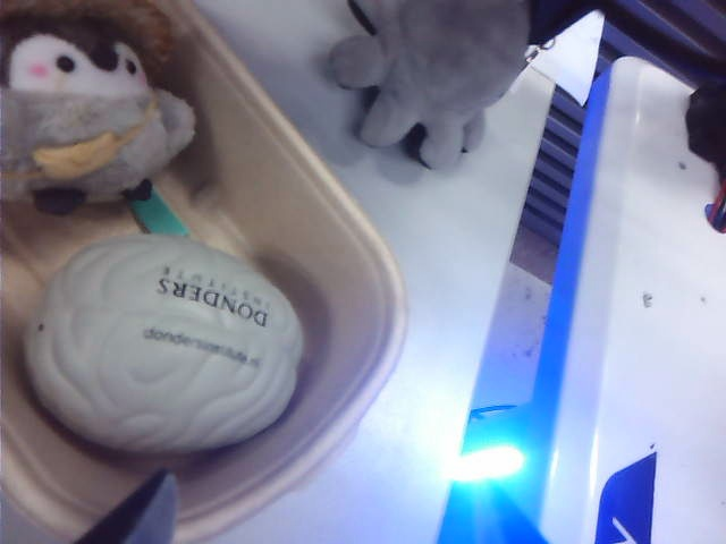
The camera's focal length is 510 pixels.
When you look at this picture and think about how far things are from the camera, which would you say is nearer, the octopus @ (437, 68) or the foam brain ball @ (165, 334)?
Pretty sure it's the foam brain ball.
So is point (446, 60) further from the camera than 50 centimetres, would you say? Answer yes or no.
No.
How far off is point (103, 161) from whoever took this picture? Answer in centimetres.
It's about 14.6 centimetres away.
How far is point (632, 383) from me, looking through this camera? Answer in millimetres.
241 millimetres, roughly.
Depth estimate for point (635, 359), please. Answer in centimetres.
Roughly 24.6 centimetres from the viewpoint.
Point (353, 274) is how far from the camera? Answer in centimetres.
I'd say 17.0 centimetres.
